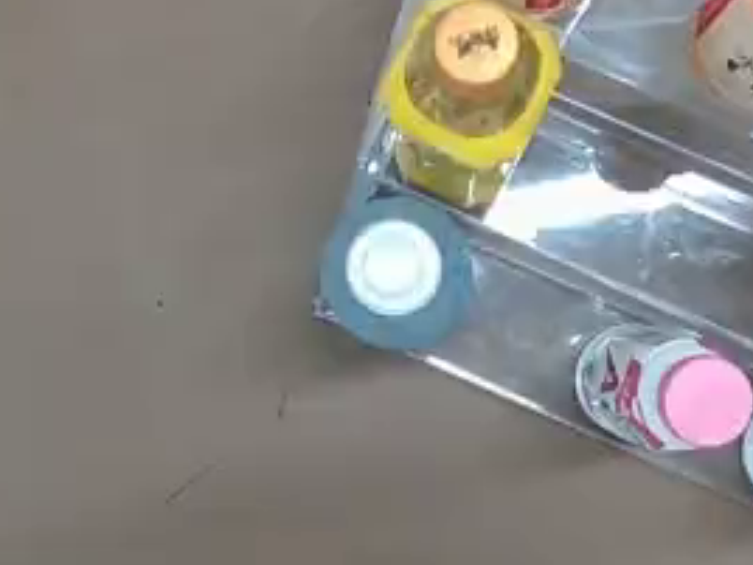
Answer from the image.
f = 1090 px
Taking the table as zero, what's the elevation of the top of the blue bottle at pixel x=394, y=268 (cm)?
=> 22.0 centimeters
